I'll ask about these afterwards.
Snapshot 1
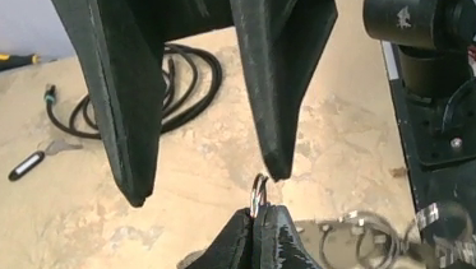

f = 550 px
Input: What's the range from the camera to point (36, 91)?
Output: 796 mm
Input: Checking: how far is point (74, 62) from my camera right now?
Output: 820 mm
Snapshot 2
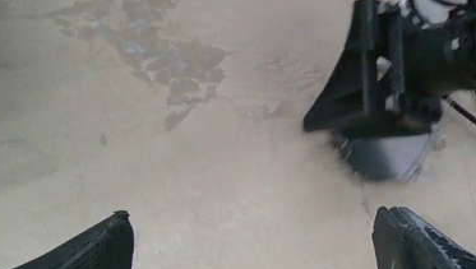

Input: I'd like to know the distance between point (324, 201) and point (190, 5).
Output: 255 mm
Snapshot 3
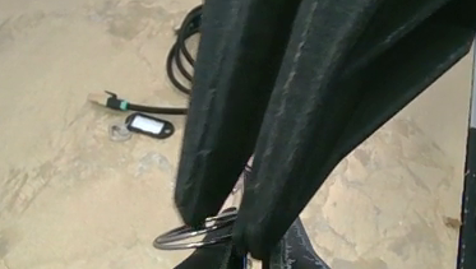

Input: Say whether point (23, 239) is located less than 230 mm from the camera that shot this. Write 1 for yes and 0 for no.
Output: 0
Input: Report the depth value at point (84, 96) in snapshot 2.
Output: 493 mm
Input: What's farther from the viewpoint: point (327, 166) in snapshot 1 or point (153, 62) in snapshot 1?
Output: point (327, 166) in snapshot 1
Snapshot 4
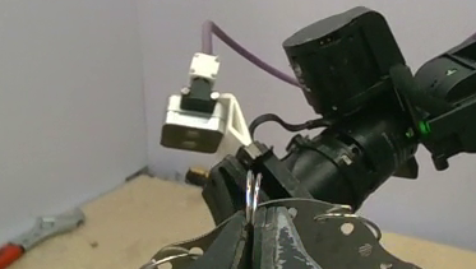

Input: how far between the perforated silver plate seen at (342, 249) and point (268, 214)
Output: 26 mm
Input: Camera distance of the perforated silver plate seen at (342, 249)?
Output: 156 mm
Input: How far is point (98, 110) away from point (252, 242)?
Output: 888 mm
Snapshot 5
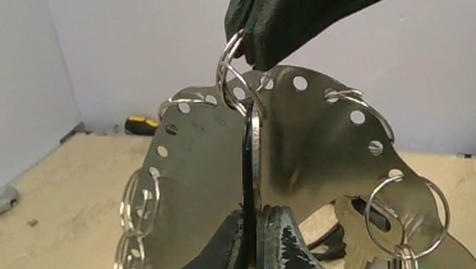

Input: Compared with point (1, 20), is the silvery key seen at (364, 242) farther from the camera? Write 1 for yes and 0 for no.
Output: 0
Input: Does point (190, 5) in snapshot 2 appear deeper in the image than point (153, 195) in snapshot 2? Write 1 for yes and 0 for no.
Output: 1
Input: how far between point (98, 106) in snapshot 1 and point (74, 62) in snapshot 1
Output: 708 mm
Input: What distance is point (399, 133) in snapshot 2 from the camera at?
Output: 464 mm
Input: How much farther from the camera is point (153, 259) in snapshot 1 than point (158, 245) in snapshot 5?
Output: 331 mm
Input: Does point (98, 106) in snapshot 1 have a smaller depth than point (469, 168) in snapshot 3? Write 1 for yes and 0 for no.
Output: 1
